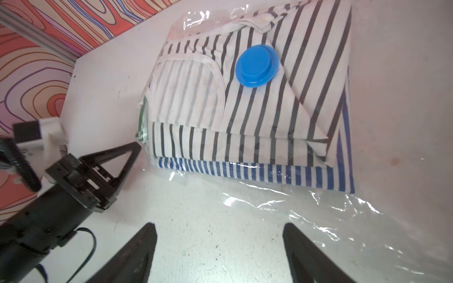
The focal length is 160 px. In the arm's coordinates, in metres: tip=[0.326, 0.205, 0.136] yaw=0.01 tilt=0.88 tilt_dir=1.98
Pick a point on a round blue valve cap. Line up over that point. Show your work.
Round blue valve cap: at (257, 66)
Where the gripper would land: (261, 214)
Gap right in the image ≈ 0.021 m (as if seen from straight overhead; perspective puts the point's pixel left of the landing spot)
Gap up in the image ≈ 0.155 m
Image right, in the arm's axes = (cos(yaw), sin(yaw)) = (cos(0.01), sin(0.01)) = (1.000, 0.010)
Image up, in the arm's axes = (-sin(yaw), cos(yaw)) = (-0.010, 1.000)
Move = gap right × image right + gap up × image up = 0.021 × (1.000, 0.010) + 0.155 × (-0.010, 1.000) = (0.019, 0.155) m
Goal = tip + move = (0.326, 0.205) + (0.019, 0.155) = (0.345, 0.360) m
Distance to move = √(0.019² + 0.155²) = 0.156 m
Already lined up (within 0.02 m)? 0.156 ≥ 0.02, so no
